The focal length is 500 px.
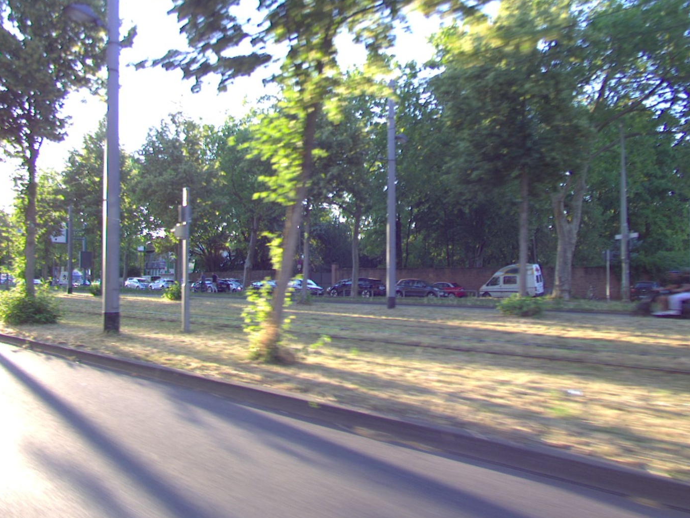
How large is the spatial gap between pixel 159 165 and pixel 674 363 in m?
25.3

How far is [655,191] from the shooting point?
2155 inches

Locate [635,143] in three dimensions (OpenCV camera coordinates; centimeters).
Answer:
(1748, -675, 3108)

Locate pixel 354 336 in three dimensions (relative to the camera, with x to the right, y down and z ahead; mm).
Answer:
(205, 1654, 11134)

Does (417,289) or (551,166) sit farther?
(417,289)

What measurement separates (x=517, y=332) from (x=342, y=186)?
1233 centimetres

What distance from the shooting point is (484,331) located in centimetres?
1184

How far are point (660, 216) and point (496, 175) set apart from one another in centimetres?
4743

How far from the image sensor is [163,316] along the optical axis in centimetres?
1728

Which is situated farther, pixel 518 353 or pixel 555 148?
pixel 555 148

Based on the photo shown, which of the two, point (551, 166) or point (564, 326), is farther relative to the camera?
point (551, 166)

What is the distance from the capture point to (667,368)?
714 centimetres

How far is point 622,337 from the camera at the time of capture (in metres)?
10.7

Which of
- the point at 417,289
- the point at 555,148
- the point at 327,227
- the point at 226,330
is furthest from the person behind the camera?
the point at 327,227

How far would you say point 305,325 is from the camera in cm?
1361

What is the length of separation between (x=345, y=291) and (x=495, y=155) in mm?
21170

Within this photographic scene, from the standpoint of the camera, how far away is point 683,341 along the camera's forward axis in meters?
9.95

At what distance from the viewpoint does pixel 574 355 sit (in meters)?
8.37

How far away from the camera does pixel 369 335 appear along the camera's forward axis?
11.1 meters

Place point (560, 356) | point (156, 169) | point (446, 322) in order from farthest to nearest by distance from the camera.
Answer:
point (156, 169), point (446, 322), point (560, 356)

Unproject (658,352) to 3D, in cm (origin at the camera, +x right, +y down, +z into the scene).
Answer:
(522, 152, 856)

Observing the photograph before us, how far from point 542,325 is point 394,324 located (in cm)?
391

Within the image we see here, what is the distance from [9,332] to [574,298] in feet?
85.7
